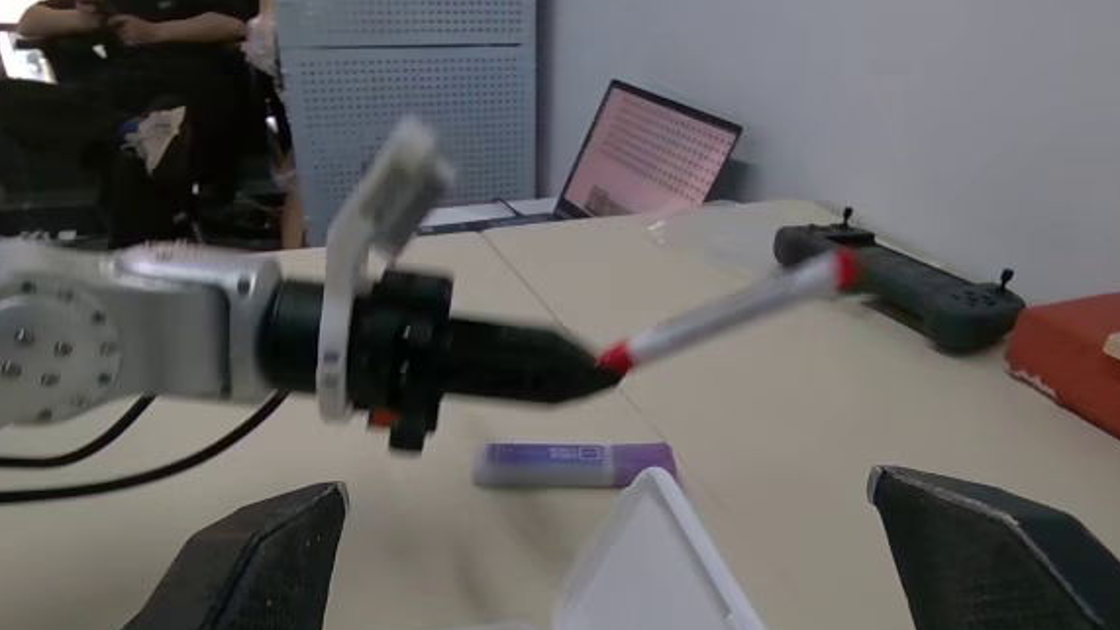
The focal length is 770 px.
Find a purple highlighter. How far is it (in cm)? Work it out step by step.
Location: (575, 466)
Opposite edges: (477, 465), (675, 465)
Apparent size = 675 - 477 = 198 px
True size ≈ 10.9 cm
Depth = focal length * true size / apparent size = 770 * 10.9 / 198 = 42.4 cm
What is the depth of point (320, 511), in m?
0.092
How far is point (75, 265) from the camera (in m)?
0.261
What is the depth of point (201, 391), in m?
0.292
